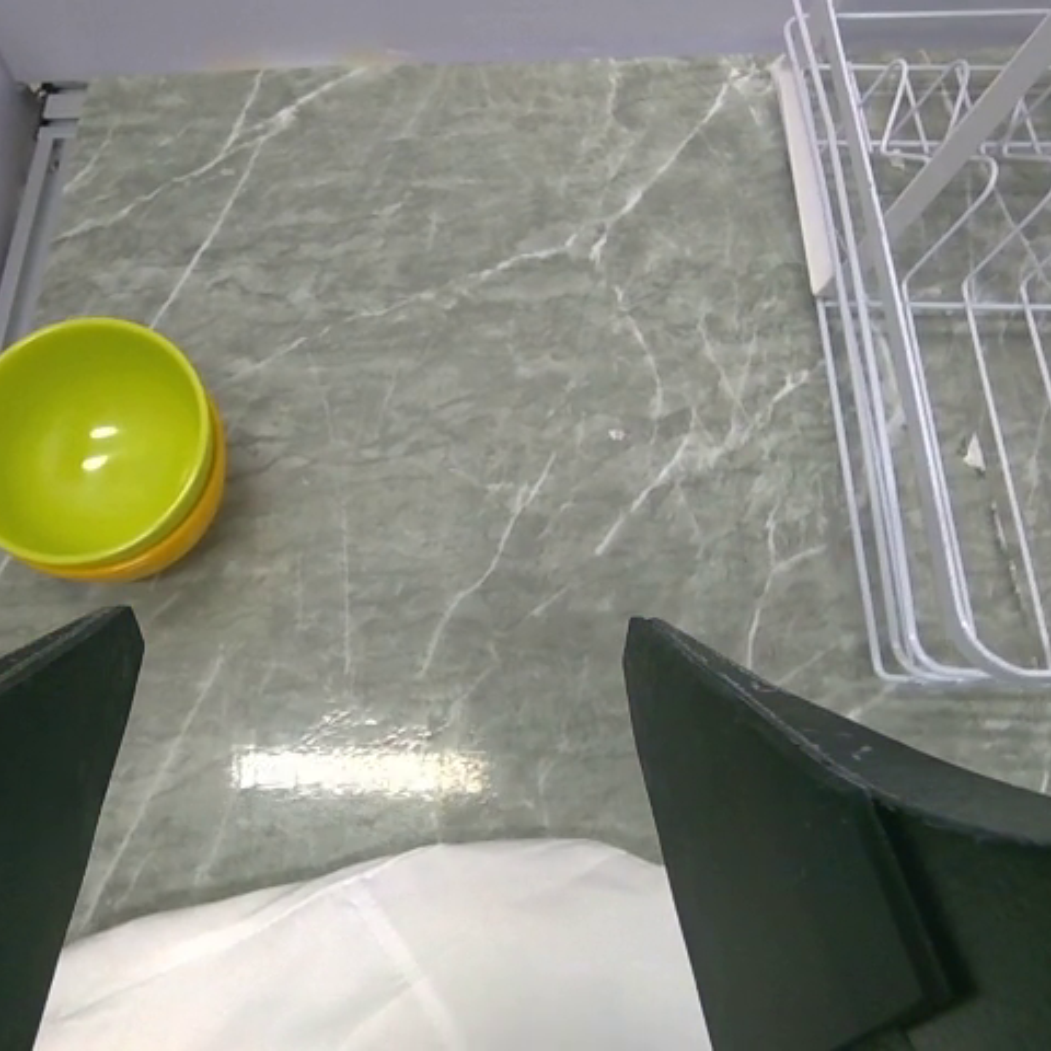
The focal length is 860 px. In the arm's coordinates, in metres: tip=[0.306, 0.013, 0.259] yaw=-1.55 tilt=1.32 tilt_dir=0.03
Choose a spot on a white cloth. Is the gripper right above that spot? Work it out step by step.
White cloth: pixel (482, 946)
Spot straight below the gripper: (427, 810)
Error right in the image: about 0.022 m
Error up in the image: about -0.053 m
Image right, in the arm's axes = (cos(yaw), sin(yaw)) = (cos(-1.55), sin(-1.55)) = (0.021, -1.000)
Image up, in the arm's axes = (-sin(yaw), cos(yaw)) = (1.000, 0.021)
Move = error right * image right + error up * image up = 0.022 * (0.021, -1.000) + (-0.053) * (1.000, 0.021) = (-0.053, -0.023) m
New position = tip + move = (0.306, 0.013) + (-0.053, -0.023) = (0.253, -0.010) m
Length of the move = sqrt((-0.053)^2 + (-0.023)^2) = 0.058 m
Lined up (within 0.02 m)? 0.058 >= 0.02, so no
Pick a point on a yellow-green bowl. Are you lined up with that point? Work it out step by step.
Yellow-green bowl: pixel (82, 449)
Spot straight below the gripper: (427, 810)
Error right in the image: about -0.164 m
Error up in the image: about 0.157 m
Image right, in the arm's axes = (cos(yaw), sin(yaw)) = (cos(-1.55), sin(-1.55)) = (0.021, -1.000)
Image up, in the arm's axes = (-sin(yaw), cos(yaw)) = (1.000, 0.021)
Move = error right * image right + error up * image up = -0.164 * (0.021, -1.000) + 0.157 * (1.000, 0.021) = (0.154, 0.167) m
New position = tip + move = (0.306, 0.013) + (0.154, 0.167) = (0.460, 0.180) m
Length of the move = sqrt(0.154^2 + 0.167^2) = 0.227 m
Lined up (within 0.02 m)? 0.227 >= 0.02, so no
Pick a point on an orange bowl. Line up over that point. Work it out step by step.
Orange bowl: pixel (180, 541)
Spot straight below the gripper: (427, 810)
Error right in the image: about -0.107 m
Error up in the image: about 0.105 m
Image right, in the arm's axes = (cos(yaw), sin(yaw)) = (cos(-1.55), sin(-1.55)) = (0.021, -1.000)
Image up, in the arm's axes = (-sin(yaw), cos(yaw)) = (1.000, 0.021)
Move = error right * image right + error up * image up = -0.107 * (0.021, -1.000) + 0.105 * (1.000, 0.021) = (0.103, 0.109) m
New position = tip + move = (0.306, 0.013) + (0.103, 0.109) = (0.409, 0.122) m
Length of the move = sqrt(0.103^2 + 0.109^2) = 0.150 m
Lined up before moving (within 0.02 m)? 0.150 >= 0.02, so no
